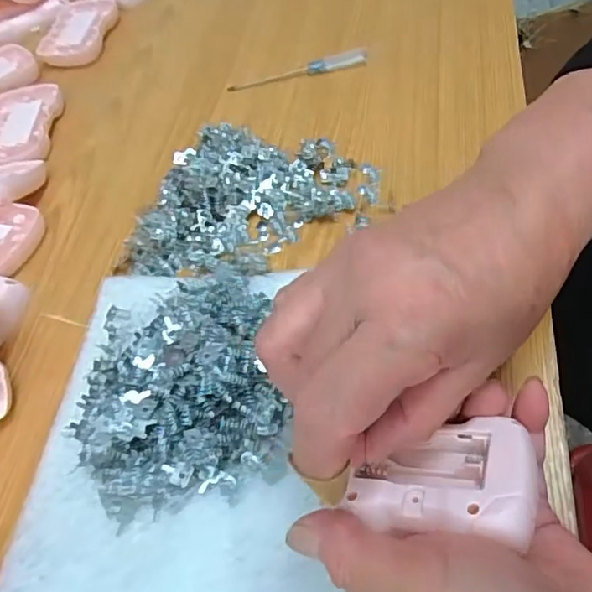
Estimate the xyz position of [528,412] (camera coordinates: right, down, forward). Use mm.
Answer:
(101, 49, 229)

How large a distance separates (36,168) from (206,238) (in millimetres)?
169

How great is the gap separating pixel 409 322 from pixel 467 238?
0.04 m

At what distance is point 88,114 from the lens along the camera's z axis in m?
0.50

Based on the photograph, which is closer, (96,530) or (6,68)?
(96,530)

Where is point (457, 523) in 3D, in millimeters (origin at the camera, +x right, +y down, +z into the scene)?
(60, 81, 203)

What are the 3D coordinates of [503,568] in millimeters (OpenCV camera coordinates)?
(69, 87, 182)

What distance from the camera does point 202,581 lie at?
0.27m

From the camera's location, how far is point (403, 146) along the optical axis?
39.2cm

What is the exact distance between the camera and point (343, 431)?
6.95 inches

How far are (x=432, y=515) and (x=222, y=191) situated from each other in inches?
9.90

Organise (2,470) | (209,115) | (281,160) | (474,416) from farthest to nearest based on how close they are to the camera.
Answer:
(209,115)
(281,160)
(2,470)
(474,416)

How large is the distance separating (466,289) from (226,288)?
0.19 metres

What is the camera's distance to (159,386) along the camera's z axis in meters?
0.30

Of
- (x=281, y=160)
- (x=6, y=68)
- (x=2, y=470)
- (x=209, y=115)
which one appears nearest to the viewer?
(x=2, y=470)

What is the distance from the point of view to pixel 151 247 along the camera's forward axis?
1.259ft

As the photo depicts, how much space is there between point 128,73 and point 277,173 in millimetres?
221

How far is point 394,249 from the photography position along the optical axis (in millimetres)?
187

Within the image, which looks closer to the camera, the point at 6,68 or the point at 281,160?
the point at 281,160

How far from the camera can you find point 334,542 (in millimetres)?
208

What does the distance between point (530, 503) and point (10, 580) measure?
240 mm

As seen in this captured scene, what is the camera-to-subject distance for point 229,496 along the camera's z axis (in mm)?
288

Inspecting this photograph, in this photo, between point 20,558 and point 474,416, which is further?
point 20,558
